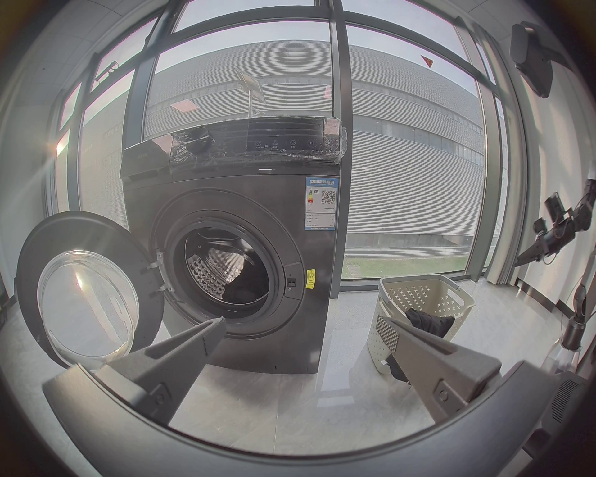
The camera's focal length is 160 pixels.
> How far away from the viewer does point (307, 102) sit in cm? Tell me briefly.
Close to 79.4 centimetres.
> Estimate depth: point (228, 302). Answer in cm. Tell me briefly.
51.8 centimetres.
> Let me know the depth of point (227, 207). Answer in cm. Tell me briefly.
Depth: 34.0 centimetres.
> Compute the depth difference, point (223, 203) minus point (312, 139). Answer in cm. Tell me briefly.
by 4.9 centimetres
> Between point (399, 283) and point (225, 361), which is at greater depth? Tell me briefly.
Point (399, 283), by depth.
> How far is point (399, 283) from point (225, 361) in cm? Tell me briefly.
Close to 79.7 centimetres.
